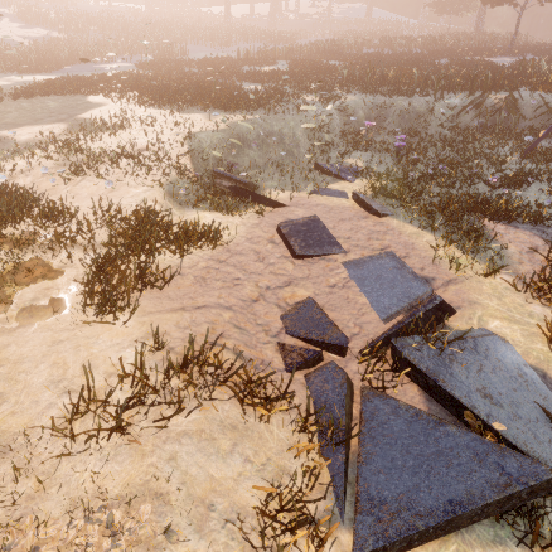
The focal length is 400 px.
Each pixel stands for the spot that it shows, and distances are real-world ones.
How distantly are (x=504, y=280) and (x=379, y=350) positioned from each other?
304 centimetres

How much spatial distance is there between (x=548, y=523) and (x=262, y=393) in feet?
9.56

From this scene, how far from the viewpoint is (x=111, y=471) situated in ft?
12.9

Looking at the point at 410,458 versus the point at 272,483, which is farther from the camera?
the point at 410,458

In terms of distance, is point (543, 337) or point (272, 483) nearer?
point (272, 483)

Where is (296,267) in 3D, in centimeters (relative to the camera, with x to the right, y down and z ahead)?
(36, -19, 745)

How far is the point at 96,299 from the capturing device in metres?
6.20

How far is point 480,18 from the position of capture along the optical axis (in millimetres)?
41979

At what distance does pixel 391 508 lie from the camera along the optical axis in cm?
383

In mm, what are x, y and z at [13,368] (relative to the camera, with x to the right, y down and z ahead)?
(-3224, 1114, 4873)

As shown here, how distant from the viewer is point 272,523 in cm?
394

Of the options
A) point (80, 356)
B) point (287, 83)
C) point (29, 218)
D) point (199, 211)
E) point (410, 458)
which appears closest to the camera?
point (410, 458)

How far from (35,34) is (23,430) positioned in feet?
132

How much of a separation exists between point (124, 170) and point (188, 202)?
6.85 ft

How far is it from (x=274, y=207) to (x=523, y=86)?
576 inches

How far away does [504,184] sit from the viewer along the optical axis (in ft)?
34.5

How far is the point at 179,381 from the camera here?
4.78 m

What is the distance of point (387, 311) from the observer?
6.47 meters

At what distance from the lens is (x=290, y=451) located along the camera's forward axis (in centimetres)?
455

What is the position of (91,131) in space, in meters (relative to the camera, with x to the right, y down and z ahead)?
(-5.71, -4.47, 11.68)

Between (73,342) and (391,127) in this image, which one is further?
(391,127)

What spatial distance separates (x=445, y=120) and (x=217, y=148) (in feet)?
28.6

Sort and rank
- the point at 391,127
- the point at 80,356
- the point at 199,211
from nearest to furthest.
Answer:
the point at 80,356
the point at 199,211
the point at 391,127
